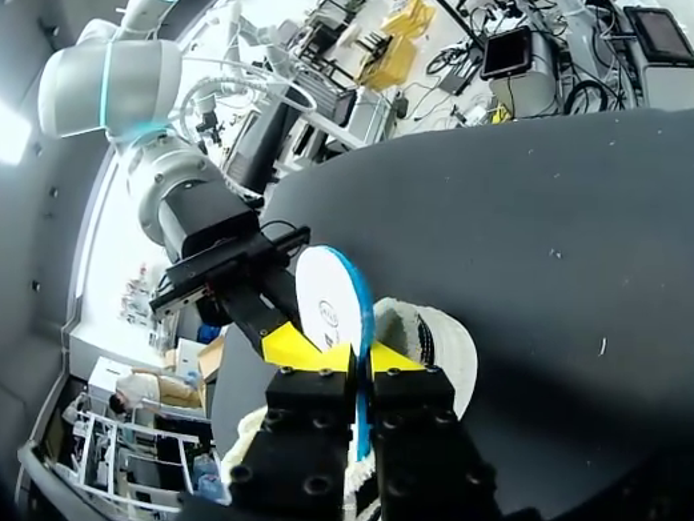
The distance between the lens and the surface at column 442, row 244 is 0.20 m.
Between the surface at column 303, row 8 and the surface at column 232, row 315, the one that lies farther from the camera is the surface at column 303, row 8.
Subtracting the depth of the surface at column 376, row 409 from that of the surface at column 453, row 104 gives 1.22 m.
